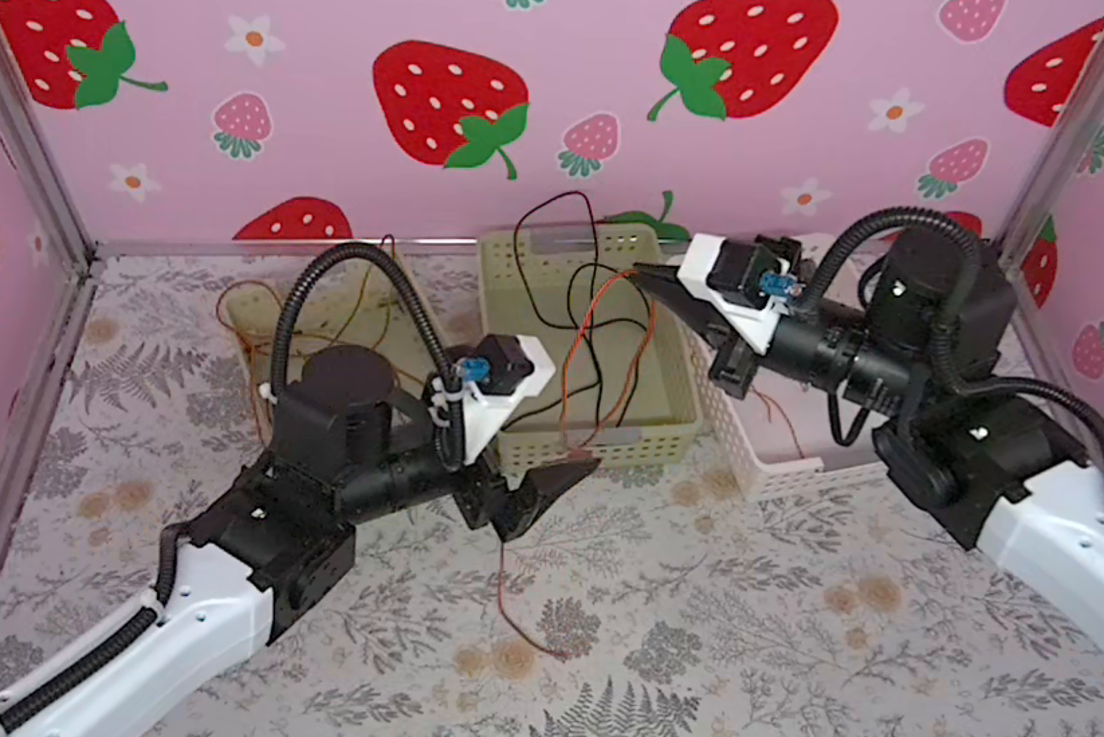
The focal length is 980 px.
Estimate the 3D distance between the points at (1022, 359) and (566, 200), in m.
0.56
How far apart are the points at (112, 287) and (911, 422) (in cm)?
96.0
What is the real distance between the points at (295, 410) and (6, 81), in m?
0.70
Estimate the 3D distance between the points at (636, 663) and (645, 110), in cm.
60.6
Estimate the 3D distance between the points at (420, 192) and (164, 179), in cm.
31.1
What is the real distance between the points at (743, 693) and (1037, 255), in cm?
71.9
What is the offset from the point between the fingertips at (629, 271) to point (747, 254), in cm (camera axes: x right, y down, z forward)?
4.7, 0.0, -13.2
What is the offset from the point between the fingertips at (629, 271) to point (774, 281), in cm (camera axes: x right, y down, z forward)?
6.3, 1.4, -12.7
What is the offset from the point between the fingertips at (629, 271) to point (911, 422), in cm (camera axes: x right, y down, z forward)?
14.5, 9.4, -11.5
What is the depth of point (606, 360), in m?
1.13
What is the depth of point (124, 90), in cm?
109.1
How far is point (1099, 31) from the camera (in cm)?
104.2
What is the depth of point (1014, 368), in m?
1.12
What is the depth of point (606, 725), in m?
0.87
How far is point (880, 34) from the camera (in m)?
1.05
